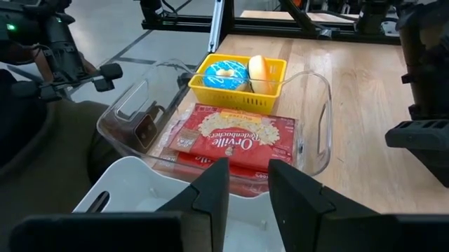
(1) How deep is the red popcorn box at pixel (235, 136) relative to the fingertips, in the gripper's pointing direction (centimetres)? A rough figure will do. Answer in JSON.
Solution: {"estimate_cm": 18}
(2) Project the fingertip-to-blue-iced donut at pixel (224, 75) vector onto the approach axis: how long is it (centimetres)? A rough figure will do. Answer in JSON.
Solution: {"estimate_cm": 28}
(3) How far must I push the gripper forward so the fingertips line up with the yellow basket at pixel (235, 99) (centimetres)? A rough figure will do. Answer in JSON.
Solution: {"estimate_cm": 27}
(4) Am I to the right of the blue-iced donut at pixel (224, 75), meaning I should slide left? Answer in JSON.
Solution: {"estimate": true}
